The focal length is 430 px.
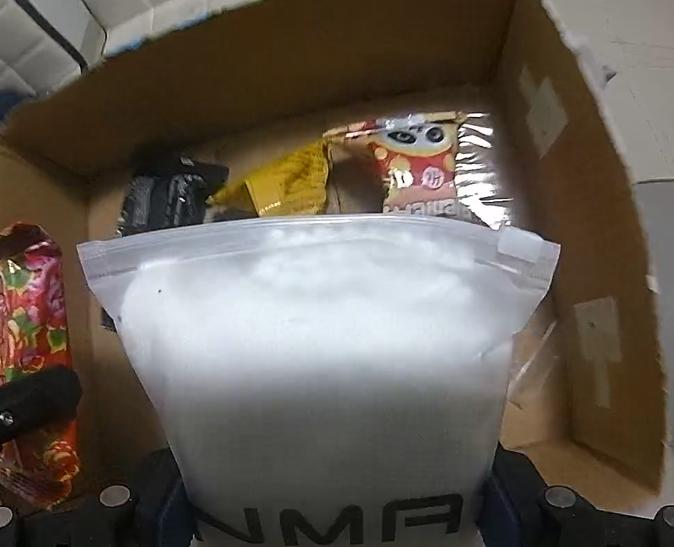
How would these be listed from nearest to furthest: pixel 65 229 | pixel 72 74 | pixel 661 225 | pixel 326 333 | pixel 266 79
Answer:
pixel 326 333, pixel 266 79, pixel 65 229, pixel 661 225, pixel 72 74

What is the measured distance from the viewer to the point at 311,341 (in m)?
0.076

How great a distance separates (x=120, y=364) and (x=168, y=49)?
0.213 metres

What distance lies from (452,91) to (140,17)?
0.873m

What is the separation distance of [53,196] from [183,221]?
4.55 inches

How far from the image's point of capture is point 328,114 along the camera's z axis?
0.912 feet

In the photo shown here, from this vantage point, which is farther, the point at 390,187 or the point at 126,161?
the point at 126,161

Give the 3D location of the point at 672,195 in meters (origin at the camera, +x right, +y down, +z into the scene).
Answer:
(0.524, -0.133, 0.509)

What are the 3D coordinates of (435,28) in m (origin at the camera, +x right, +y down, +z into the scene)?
(0.056, -0.140, 0.210)

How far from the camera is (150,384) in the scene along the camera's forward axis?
0.079 m

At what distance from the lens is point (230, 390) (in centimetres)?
7.6

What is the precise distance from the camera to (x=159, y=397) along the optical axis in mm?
78

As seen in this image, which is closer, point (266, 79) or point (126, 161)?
point (266, 79)

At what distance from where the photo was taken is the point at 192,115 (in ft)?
0.848

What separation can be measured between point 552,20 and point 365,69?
0.122 m

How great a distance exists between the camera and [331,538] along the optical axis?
8.2 centimetres

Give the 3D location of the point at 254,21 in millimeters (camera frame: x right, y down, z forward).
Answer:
(-42, -131, 190)

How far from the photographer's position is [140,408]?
0.266 metres

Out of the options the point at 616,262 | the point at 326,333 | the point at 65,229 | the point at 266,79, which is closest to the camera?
the point at 326,333

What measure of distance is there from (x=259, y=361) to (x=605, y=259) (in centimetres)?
16.3

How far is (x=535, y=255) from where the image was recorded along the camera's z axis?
80mm

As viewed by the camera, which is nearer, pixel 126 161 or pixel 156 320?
pixel 156 320

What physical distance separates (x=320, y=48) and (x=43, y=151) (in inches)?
8.11
